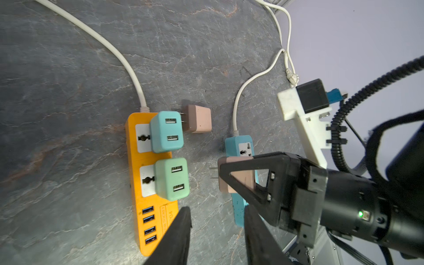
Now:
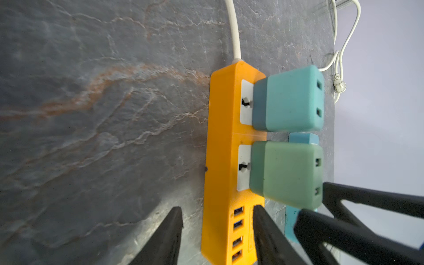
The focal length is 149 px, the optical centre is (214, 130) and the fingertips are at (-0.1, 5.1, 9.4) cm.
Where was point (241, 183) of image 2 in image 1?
[146, 191]
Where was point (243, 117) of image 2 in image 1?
[141, 148]
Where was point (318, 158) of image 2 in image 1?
[178, 166]
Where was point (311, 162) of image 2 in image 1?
[166, 171]
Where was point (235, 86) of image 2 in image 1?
[129, 131]
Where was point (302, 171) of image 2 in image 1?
[164, 178]
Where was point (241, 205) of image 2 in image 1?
[150, 206]
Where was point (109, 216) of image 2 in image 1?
[57, 227]
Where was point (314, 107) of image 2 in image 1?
[163, 137]
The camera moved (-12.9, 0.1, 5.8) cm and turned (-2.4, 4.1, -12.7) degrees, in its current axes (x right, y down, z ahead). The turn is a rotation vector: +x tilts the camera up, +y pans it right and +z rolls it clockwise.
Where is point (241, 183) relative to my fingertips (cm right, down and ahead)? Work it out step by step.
In image 1: (146, 191)
Lens distortion: small
Without the rotation = (146, 191) rotated by (2.4, -4.1, 12.7) degrees = (122, 168)
Disparity in x = 122 − 241 = -119 px
Pixels from centre = 122 − 214 = -92 px
Depth = (focal length × move right − pixels from centre × move ahead) / disparity = (149 × (-12.9) − (-92) × 5.8) / (-119) = (-1922.1 − (-533.6)) / (-119) = -1388.5 / (-119) = 11.7 cm
Right of the camera ≈ 2.0 cm
Down from the camera ≈ 3.9 cm
From the fingertips = (right, down, depth) − fingertips = (2.0, 3.9, 11.7) − (-0.1, 5.1, 9.4) = (2.1, -1.2, 2.3) cm
If I closed now, would that point be between the fingertips? no
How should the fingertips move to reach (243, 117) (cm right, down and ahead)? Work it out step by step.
In image 1: (141, 148)
Lens distortion: small
Without the rotation = (141, 148) rotated by (2.4, -4.1, 12.7) degrees = (126, 124)
Disparity in x = 126 − 243 = -117 px
Pixels from centre = 126 − 214 = -88 px
Depth = (focal length × move right − pixels from centre × move ahead) / disparity = (149 × (-12.9) − (-88) × 5.8) / (-117) = (-1922.1 − (-510.4)) / (-117) = -1411.7 / (-117) = 12.1 cm
Right of the camera = (x − centre x) × depth / focal length = (243 − 214) × 12.1 / 149 = 2.4 cm
Down from the camera = (y − centre y) × depth / focal length = (117 − 130) × 12.1 / 149 = -1.1 cm
From the fingertips = (right, down, depth) − fingertips = (2.4, -1.1, 12.1) − (-0.1, 5.1, 9.4) = (2.5, -6.2, 2.7) cm
If I closed now, would that point be between the fingertips? no
